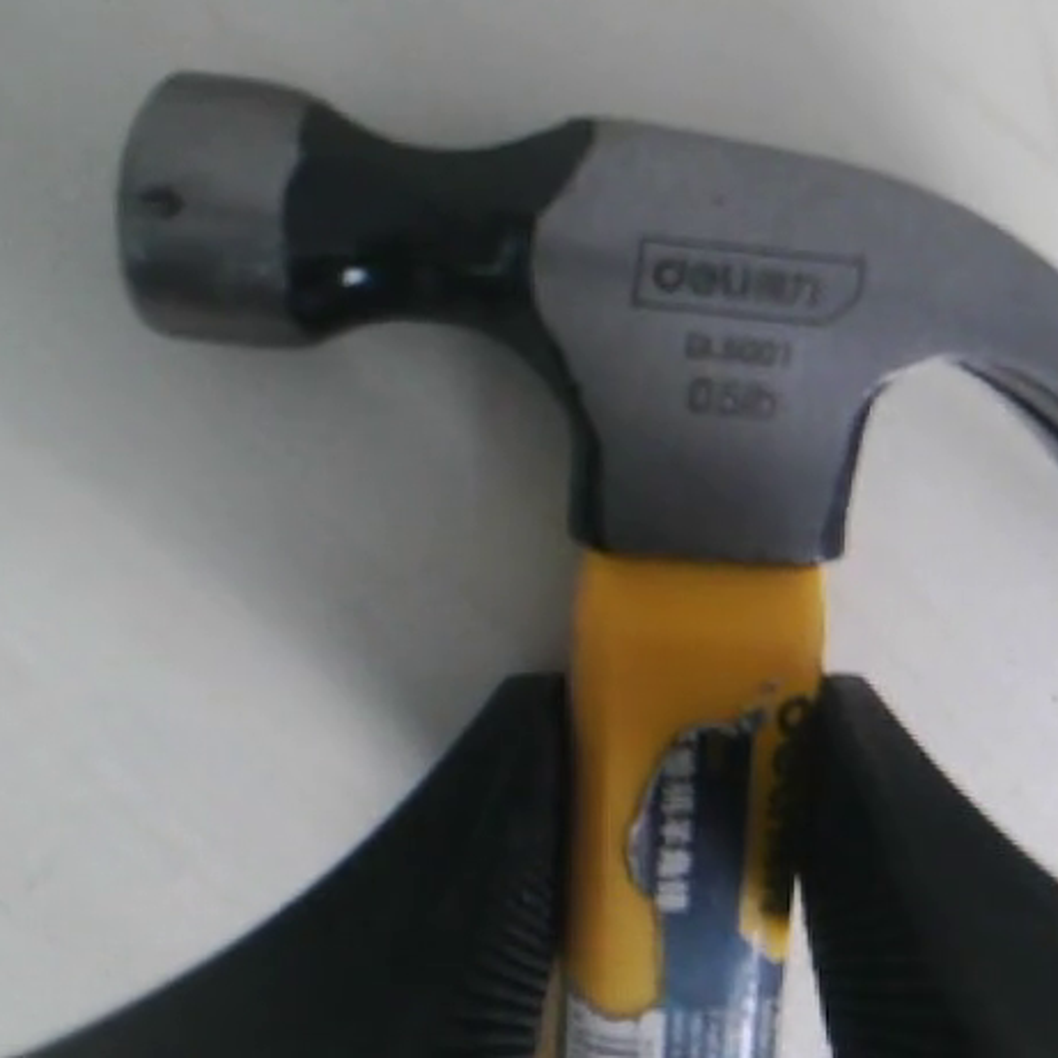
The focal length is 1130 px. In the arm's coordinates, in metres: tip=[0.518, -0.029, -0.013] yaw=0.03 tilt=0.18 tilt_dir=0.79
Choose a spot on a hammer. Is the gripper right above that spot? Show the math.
Hammer: at (708, 324)
Going straight down, the gripper lands at: (695, 757)
Gap right in the picture ≈ -0.001 m
Gap up in the picture ≈ 0.047 m
Picture right, in the arm's axes = (cos(yaw), sin(yaw)) = (cos(0.03), sin(0.03)) = (1.000, 0.030)
Picture up, in the arm's axes = (-sin(yaw), cos(yaw)) = (-0.030, 1.000)
Move = gap right × picture right + gap up × picture up = -0.001 × (1.000, 0.030) + 0.047 × (-0.030, 1.000) = (-0.002, 0.047) m
Target = tip + move = (0.518, -0.029) + (-0.002, 0.047) = (0.516, 0.018) m
Distance to move = √((-0.002)² + 0.047²) = 0.047 m
Lined up (within 0.02 m)? 0.047 ≥ 0.02, so no
